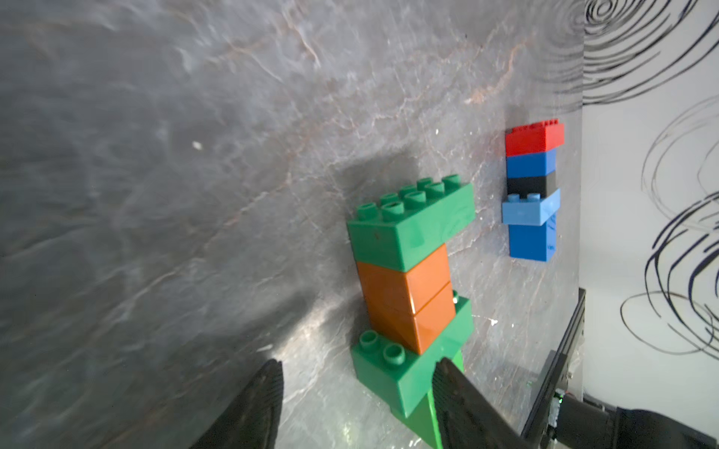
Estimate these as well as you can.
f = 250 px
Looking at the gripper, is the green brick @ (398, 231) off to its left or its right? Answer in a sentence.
To reach the green brick @ (398, 231), the hand has to go right.
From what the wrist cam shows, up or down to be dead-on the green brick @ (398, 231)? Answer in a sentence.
From the wrist cam's viewpoint, getting the tool on the green brick @ (398, 231) means going up.
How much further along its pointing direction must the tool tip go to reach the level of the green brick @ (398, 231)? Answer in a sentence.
The gripper's remaining advance to be level with the green brick @ (398, 231) is 2.5cm.
